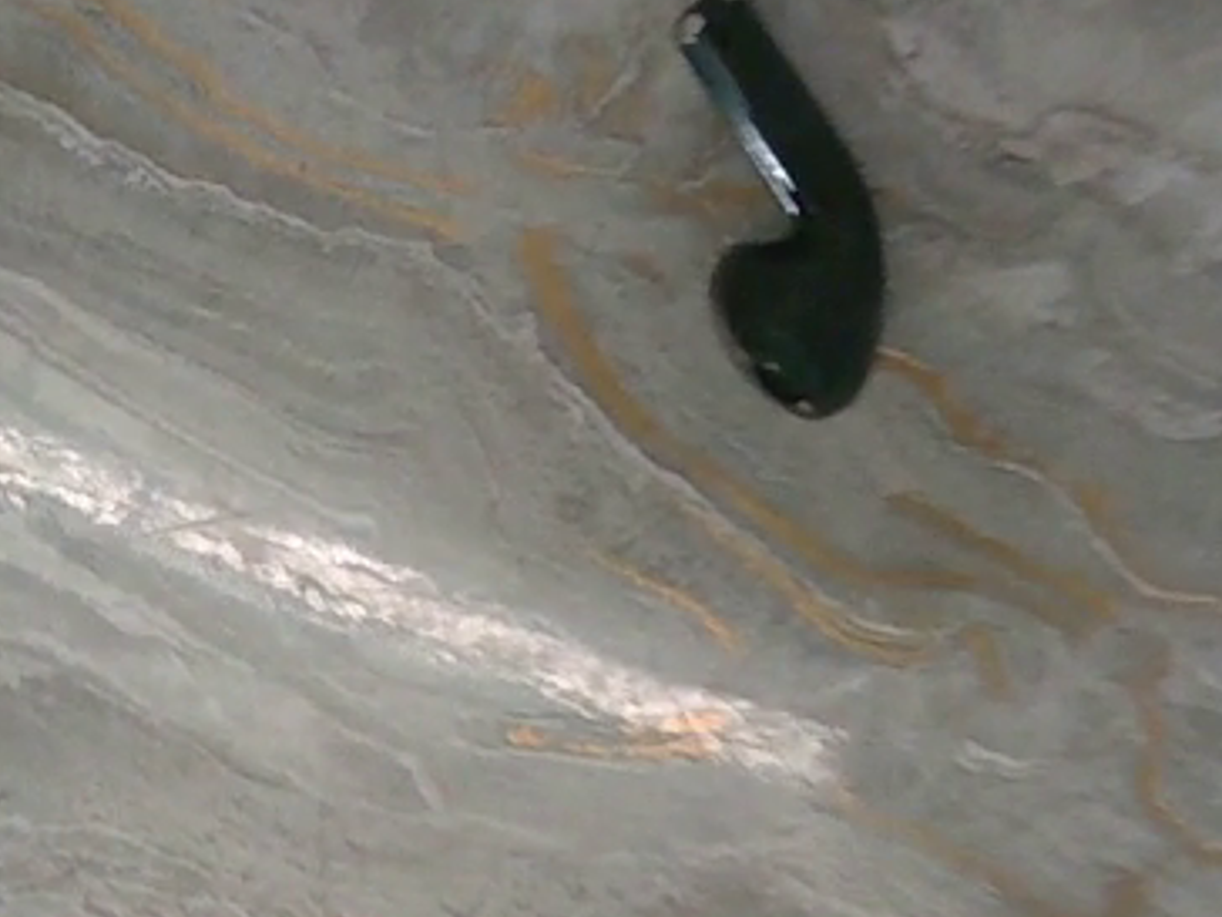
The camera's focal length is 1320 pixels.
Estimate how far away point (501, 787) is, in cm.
14.0
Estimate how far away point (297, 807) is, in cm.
14.7
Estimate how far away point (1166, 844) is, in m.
0.127
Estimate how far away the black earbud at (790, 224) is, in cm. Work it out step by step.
Real span ≈ 3.0 cm
Edge pixels: (764, 24), (816, 414)
Span in pixels = √((816 - 764)² + (414 - 24)²) = 393 px
Distance = focal length × real span / span in pixels = 1320 × 3.0 / 393 = 10.1 cm
